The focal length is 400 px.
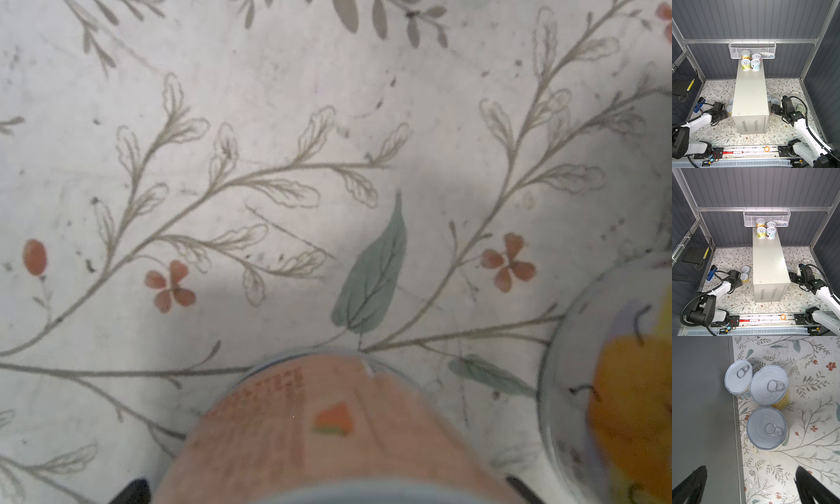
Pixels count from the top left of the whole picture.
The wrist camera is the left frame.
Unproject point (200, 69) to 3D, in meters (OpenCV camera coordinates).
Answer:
(-0.034, -0.042, 0.101)

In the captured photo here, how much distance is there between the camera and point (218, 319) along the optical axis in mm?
101

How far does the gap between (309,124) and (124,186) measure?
0.05 m

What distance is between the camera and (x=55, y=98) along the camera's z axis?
0.10 m

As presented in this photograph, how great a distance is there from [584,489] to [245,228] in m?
0.10

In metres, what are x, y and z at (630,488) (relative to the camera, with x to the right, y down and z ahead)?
(0.057, 0.043, 0.078)

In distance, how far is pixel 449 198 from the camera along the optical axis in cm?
10.7

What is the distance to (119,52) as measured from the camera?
0.326ft

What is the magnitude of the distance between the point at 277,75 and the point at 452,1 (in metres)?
0.05

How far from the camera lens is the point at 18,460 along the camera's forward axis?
95mm

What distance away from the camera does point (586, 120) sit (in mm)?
111

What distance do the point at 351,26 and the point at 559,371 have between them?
98 millimetres

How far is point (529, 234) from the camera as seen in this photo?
109mm

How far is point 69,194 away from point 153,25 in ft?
0.14

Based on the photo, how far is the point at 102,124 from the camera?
99 mm

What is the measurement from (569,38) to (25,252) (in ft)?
0.49

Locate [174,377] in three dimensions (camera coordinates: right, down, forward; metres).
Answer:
(-0.041, 0.030, 0.099)

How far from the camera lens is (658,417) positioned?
0.07 meters
